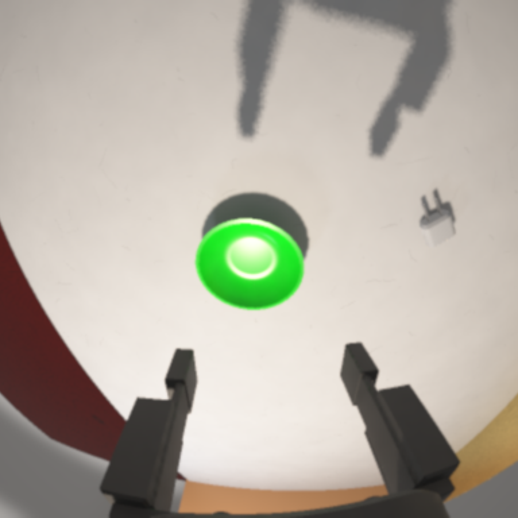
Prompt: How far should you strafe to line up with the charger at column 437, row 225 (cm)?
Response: Roughly 15.0 cm right for the charger at column 437, row 225.

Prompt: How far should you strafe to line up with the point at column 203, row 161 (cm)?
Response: Roughly 4.5 cm left for the point at column 203, row 161.

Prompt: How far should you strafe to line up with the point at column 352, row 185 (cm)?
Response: Roughly 7.4 cm right for the point at column 352, row 185.

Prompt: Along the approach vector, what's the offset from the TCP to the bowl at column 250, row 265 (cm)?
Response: About 13.7 cm.

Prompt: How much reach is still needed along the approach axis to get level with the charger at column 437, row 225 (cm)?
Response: 9.0 cm or so.

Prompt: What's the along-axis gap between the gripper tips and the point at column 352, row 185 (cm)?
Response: Estimated 10.9 cm.

